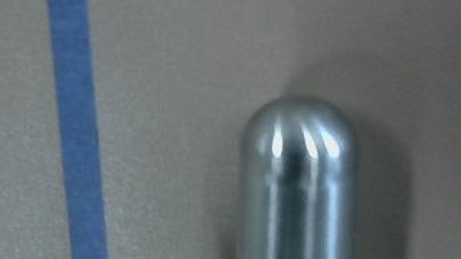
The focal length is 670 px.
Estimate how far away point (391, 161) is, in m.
0.144
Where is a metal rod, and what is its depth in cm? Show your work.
Position in the image: (298, 143)
Edge pixels: (239, 247), (349, 252)
Span in the image = sqrt((349 - 239)^2 + (252 - 247)^2) = 110 px
Physical span ≈ 2.2 cm
Depth = focal length * physical span / span in the image = 670 * 2.2 / 110 = 13.4 cm
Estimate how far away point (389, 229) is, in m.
0.148
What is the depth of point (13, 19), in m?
0.157
